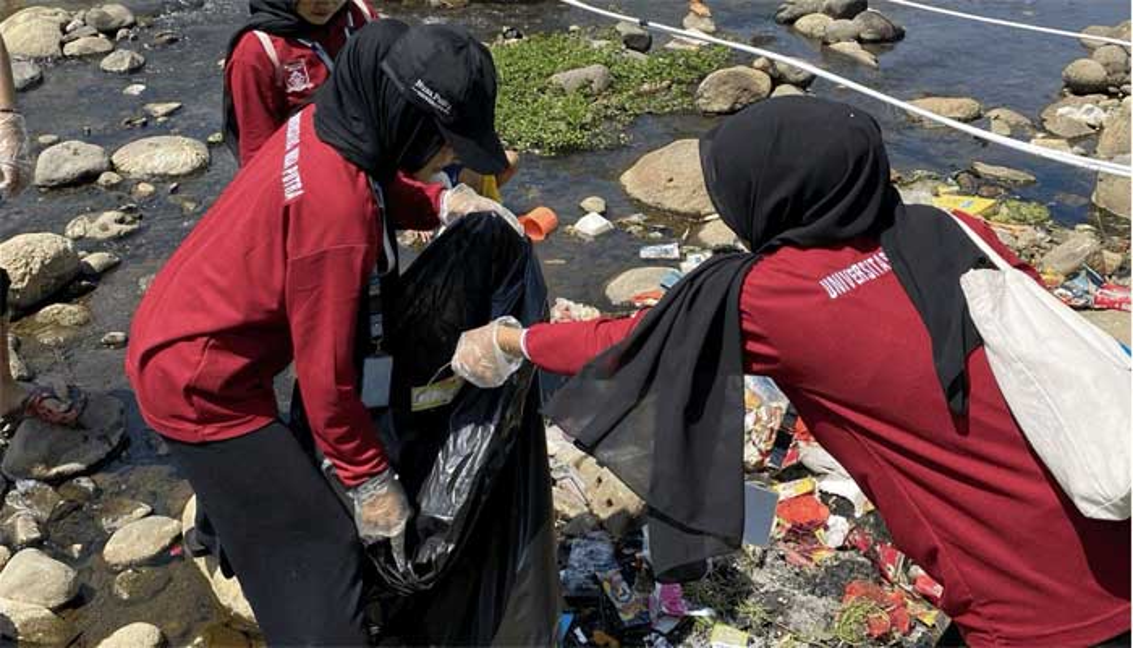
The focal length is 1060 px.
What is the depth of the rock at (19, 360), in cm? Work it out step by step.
Opposite edges: (9, 334), (28, 380)
True size ≈ 24.5 cm
Size in the image = √((28 − 9)² + (380 − 334)²) = 50 px
Depth = focal length × true size ÷ size in the image = 1060 × 24.5 ÷ 50 = 519.4 cm
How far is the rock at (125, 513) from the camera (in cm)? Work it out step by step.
Opposite edges: (100, 527), (150, 504)
True size ≈ 23.0 cm
Size in the image = √((150 − 100)² + (527 − 504)²) = 55 px
Depth = focal length × true size ÷ size in the image = 1060 × 23.0 ÷ 55 = 443.3 cm
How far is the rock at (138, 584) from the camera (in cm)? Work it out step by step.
Opposite edges: (111, 587), (171, 580)
True size ≈ 22.9 cm
Size in the image = √((171 − 111)² + (587 − 580)²) = 60 px
Depth = focal length × true size ÷ size in the image = 1060 × 22.9 ÷ 60 = 404.6 cm
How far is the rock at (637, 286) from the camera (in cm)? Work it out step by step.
Opposite edges: (604, 296), (672, 268)
True size ≈ 40.8 cm
Size in the image = √((672 − 604)² + (296 − 268)²) = 74 px
Depth = focal length × true size ÷ size in the image = 1060 × 40.8 ÷ 74 = 584.4 cm
